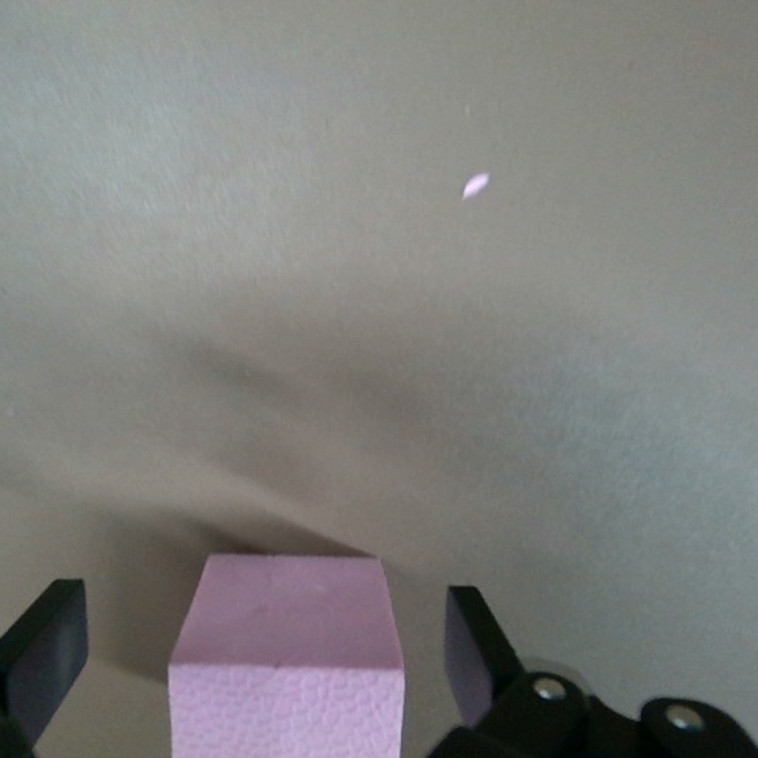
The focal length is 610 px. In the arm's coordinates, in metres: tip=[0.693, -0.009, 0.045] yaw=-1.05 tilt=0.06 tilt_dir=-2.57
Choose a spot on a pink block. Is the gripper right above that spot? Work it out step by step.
Pink block: at (288, 670)
Spot straight below the gripper: (274, 543)
Offset right in the image ≈ 0.006 m
Offset up in the image ≈ -0.008 m
Image right, in the arm's axes = (cos(yaw), sin(yaw)) = (cos(-1.05), sin(-1.05)) = (0.498, -0.867)
Image up, in the arm's axes = (-sin(yaw), cos(yaw)) = (0.867, 0.498)
Move = offset right × image right + offset up × image up = 0.006 × (0.498, -0.867) + (-0.008) × (0.867, 0.498) = (-0.004, -0.009) m
New position = tip + move = (0.693, -0.009) + (-0.004, -0.009) = (0.689, -0.018) m
Length of the move = √((-0.004)² + (-0.009)²) = 0.010 m
Lined up (within 0.02 m)? 0.010 < 0.02, so yes
